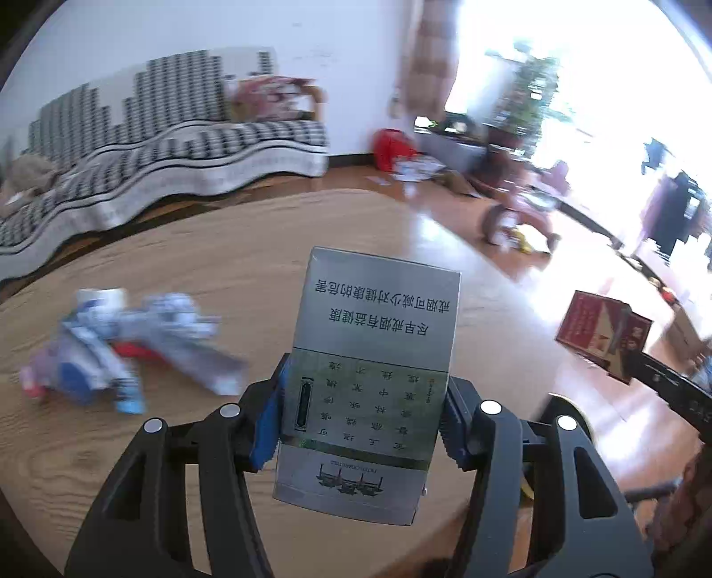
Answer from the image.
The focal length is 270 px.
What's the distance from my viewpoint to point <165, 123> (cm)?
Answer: 89.5 centimeters.
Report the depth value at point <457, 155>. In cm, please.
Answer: 214.5 centimeters.
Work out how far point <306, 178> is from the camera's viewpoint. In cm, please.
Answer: 106.1 centimeters.
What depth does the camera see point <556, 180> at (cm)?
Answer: 125.4 centimeters.
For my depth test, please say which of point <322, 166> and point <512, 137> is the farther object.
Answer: Point <512, 137>.
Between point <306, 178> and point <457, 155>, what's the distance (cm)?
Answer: 172.4 centimeters.
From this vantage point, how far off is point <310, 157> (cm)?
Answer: 100.3 centimeters.
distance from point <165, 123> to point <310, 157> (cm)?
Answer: 79.3 centimeters.
